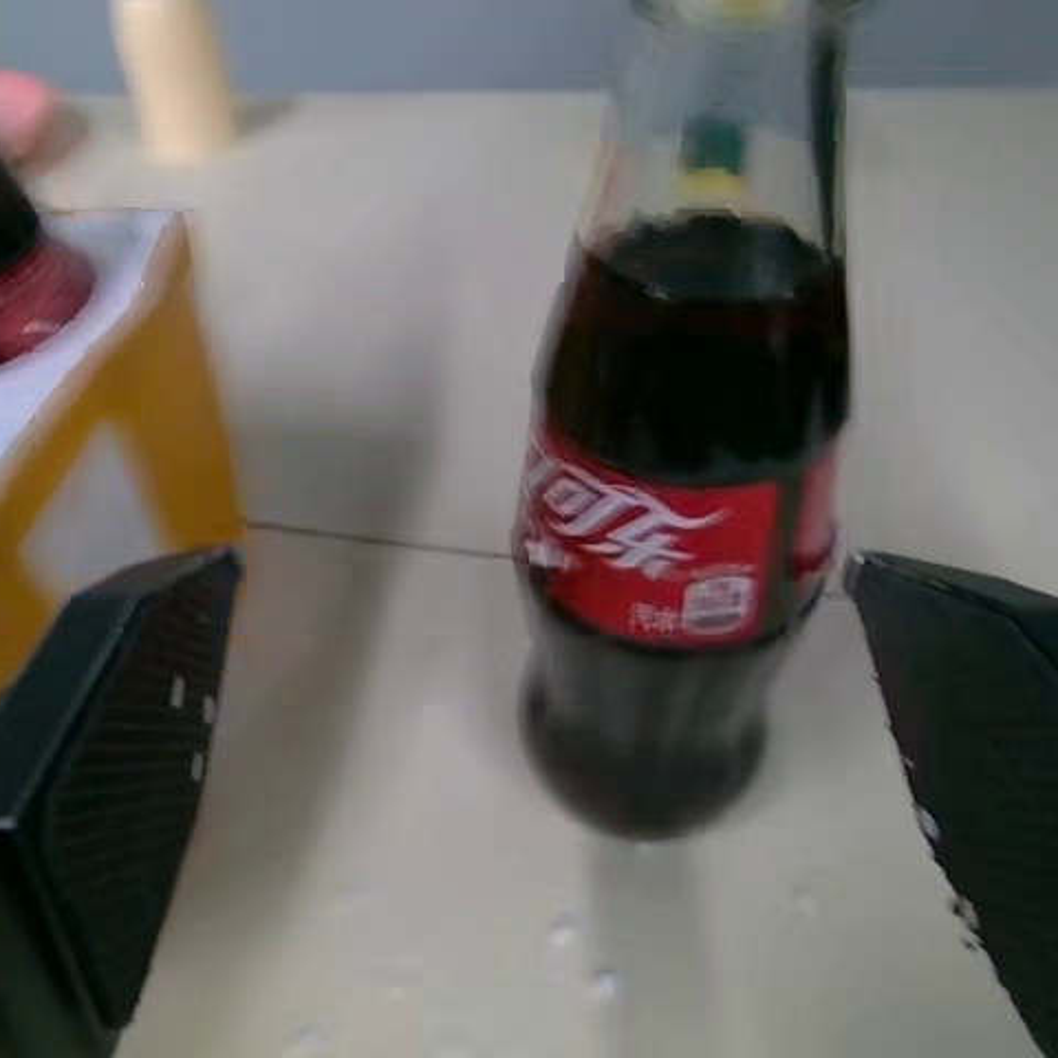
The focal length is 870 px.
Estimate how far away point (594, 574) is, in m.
0.158
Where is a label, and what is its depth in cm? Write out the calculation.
Pixel: (655, 563)
Endpoints: (518, 522), (770, 576)
Size in the image = sqrt((770 - 518)^2 + (576 - 522)^2) = 258 px
True size: about 4.7 cm
Distance from the camera = focal length * true size / size in the image = 870 * 4.7 / 258 = 15.8 cm
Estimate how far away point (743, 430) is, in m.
0.137
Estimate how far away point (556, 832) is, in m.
0.208
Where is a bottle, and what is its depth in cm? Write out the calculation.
Pixel: (675, 519)
Endpoints: (536, 399), (841, 430)
Size in the image = sqrt((841 - 536)^2 + (430 - 399)^2) = 307 px
True size: about 5.2 cm
Distance from the camera = focal length * true size / size in the image = 870 * 5.2 / 307 = 14.7 cm
